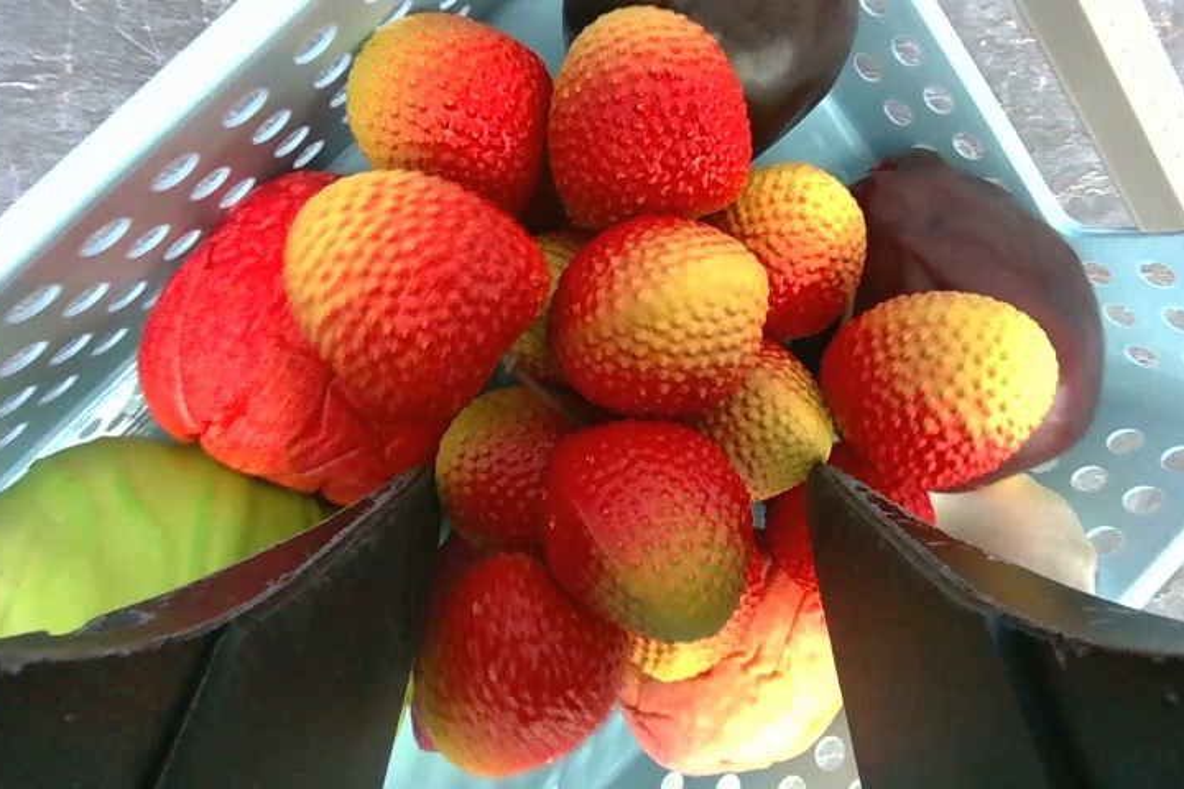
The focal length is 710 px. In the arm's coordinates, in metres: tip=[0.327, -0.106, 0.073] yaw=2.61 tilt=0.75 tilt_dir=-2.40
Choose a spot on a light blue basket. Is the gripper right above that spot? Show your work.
Light blue basket: pixel (38, 303)
Going straight down, the gripper lands at: (623, 485)
Error right in the image: about -0.099 m
Error up in the image: about 0.039 m
Image right, in the arm's axes = (cos(yaw), sin(yaw)) = (cos(2.61), sin(2.61)) = (-0.862, 0.507)
Image up, in the arm's axes = (-sin(yaw), cos(yaw)) = (-0.507, -0.862)
Move = error right * image right + error up * image up = -0.099 * (-0.862, 0.507) + 0.039 * (-0.507, -0.862) = (0.066, -0.084) m
Goal = tip + move = (0.327, -0.106) + (0.066, -0.084) = (0.393, -0.190) m
Length of the move = sqrt(0.066^2 + (-0.084)^2) = 0.107 m
Lined up (within 0.02 m)? 0.107 >= 0.02, so no
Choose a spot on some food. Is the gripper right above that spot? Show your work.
Food: pixel (648, 110)
Going straight down, the gripper lands at: (623, 485)
Error right in the image: about -0.002 m
Error up in the image: about 0.070 m
Image right, in the arm's axes = (cos(yaw), sin(yaw)) = (cos(2.61), sin(2.61)) = (-0.862, 0.507)
Image up, in the arm's axes = (-sin(yaw), cos(yaw)) = (-0.507, -0.862)
Move = error right * image right + error up * image up = -0.002 * (-0.862, 0.507) + 0.070 * (-0.507, -0.862) = (-0.034, -0.061) m
Goal = tip + move = (0.327, -0.106) + (-0.034, -0.061) = (0.293, -0.167) m
Length of the move = sqrt((-0.034)^2 + (-0.061)^2) = 0.070 m
Lined up (within 0.02 m)? 0.070 >= 0.02, so no
